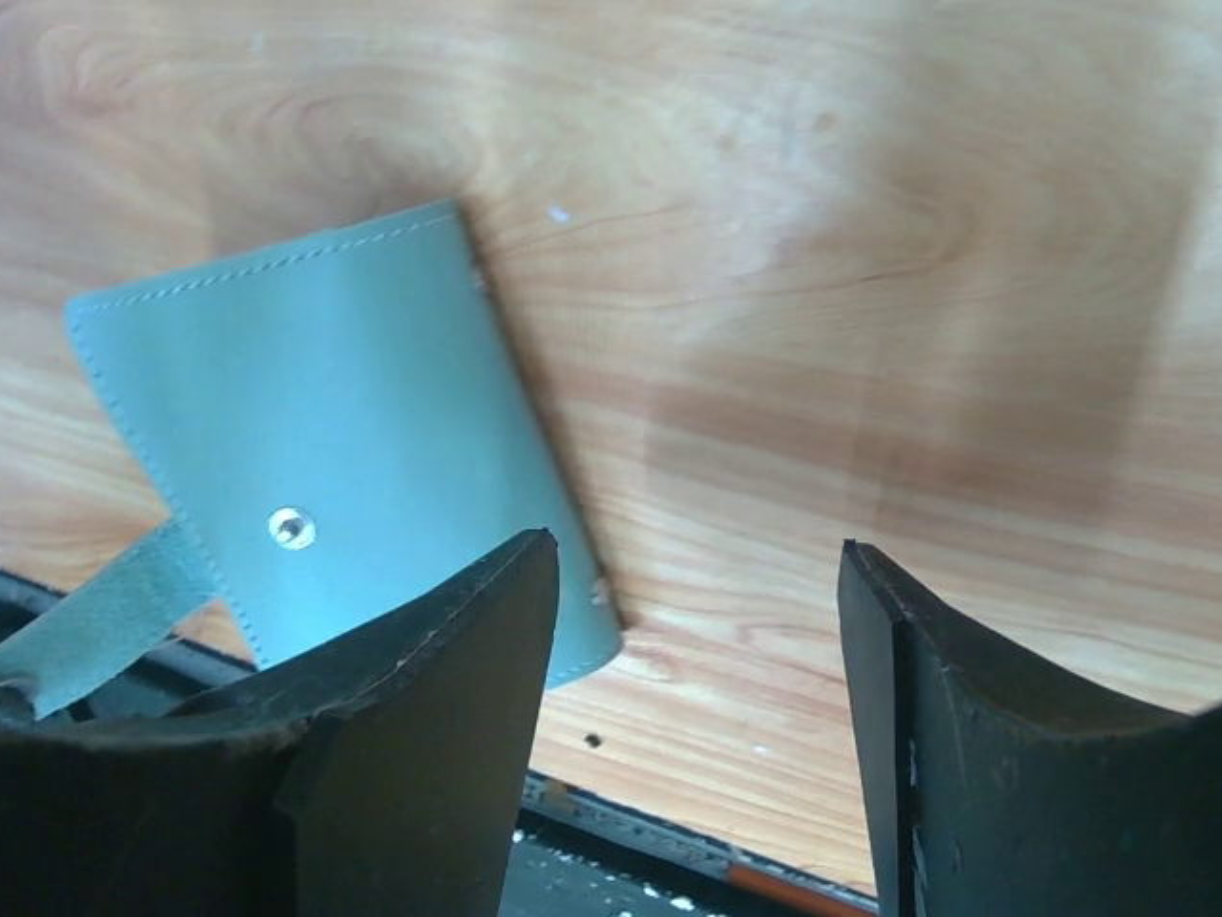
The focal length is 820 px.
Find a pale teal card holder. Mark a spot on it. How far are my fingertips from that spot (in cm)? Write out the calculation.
Where the fingertips would meet: at (694, 553), depth ≈ 14.9 cm
Pale teal card holder: at (298, 367), depth ≈ 15.0 cm
Ahead = object depth - fingertip depth = 15.0 - 14.9 = 0.1 cm
Right of the fingertips ≈ -7.3 cm
Down from the fingertips ≈ -3.4 cm
Total distance = sqrt(ahead^2 + right^2 + down^2) = sqrt(0.1^2 + (-7.3)^2 + (-3.4)^2) = 8.1 cm
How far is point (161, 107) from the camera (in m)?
0.17
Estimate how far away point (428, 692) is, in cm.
8.7
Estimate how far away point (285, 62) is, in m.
0.16
